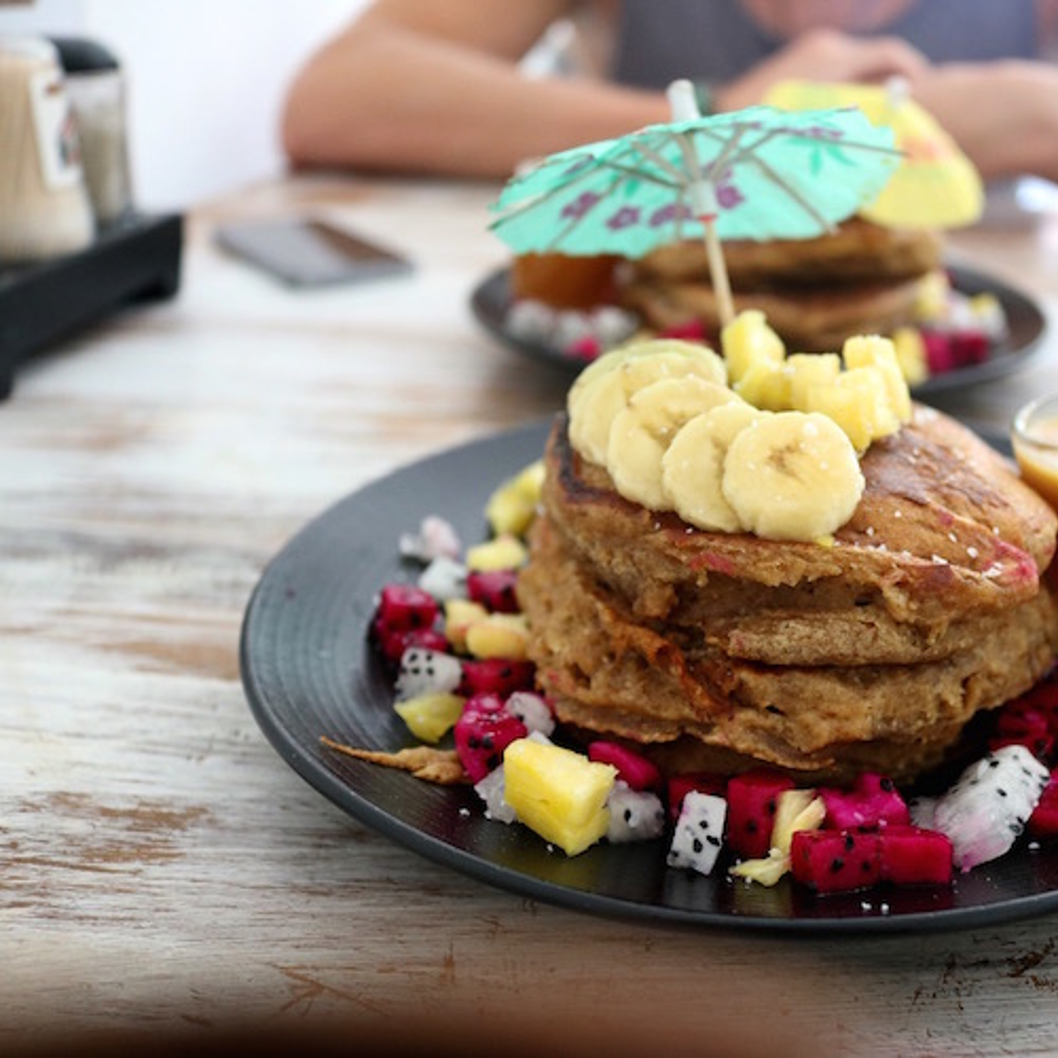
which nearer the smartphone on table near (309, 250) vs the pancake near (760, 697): pancake
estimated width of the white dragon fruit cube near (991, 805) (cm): 1.9
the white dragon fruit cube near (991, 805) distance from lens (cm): 49.2
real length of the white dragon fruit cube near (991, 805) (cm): 3.2
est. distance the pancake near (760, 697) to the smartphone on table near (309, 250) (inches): 21.4
